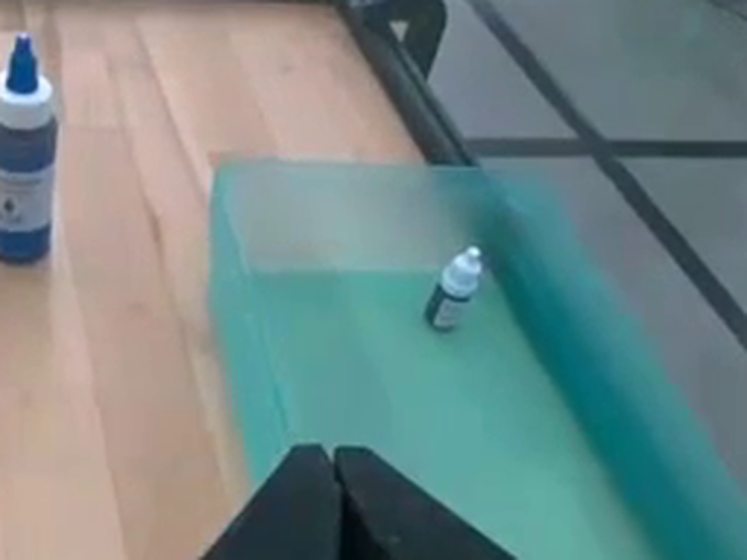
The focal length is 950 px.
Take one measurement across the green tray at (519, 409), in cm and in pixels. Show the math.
Actual size ~ 24.2 cm
Opposite edges: (212, 249), (721, 465)
Size in the image = sqrt((721 - 212)**2 + (465 - 249)**2) = 553 px
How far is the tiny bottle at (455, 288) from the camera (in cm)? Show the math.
Actual size ~ 4.6 cm
Opposite edges: (436, 326), (476, 247)
Size in the image = sqrt((476 - 436)**2 + (326 - 247)**2) = 89 px
Distance from the camera = focal length * actual size / size in the image = 950 * 4.6 / 89 = 49.1 cm
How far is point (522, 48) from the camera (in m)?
2.746
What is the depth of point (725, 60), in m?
2.949
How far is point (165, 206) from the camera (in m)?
0.538
